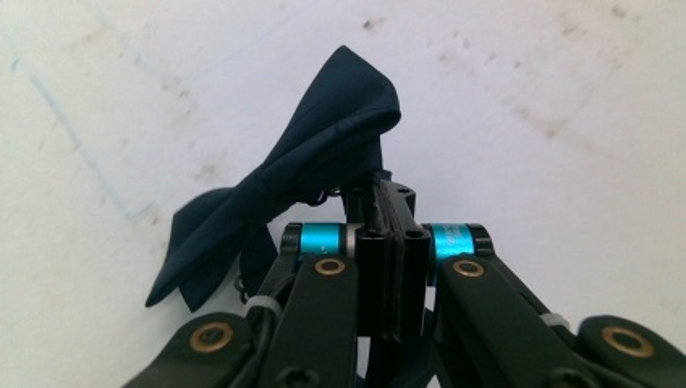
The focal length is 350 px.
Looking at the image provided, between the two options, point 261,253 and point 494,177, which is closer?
point 261,253

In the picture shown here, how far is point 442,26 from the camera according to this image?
8.19 inches

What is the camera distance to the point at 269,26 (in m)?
0.22

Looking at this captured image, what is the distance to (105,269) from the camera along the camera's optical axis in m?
0.16

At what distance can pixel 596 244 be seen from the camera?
0.15m

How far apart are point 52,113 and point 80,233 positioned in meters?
0.08

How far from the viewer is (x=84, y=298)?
15.9 centimetres

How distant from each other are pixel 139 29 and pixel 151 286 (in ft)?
0.55

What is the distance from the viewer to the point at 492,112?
0.18 metres

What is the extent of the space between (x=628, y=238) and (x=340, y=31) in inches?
7.21

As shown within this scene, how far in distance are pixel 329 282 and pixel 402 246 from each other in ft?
0.07

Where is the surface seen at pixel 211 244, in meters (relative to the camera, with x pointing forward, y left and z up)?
(0.124, 0.047, -0.018)

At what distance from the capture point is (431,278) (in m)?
0.08

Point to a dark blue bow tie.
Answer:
[324, 162]

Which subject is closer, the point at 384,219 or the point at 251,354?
the point at 251,354

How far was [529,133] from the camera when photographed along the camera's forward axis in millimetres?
177

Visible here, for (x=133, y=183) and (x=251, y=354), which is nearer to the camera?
(x=251, y=354)

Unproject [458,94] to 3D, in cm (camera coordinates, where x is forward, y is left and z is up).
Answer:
(18.9, -6.2, 5.4)
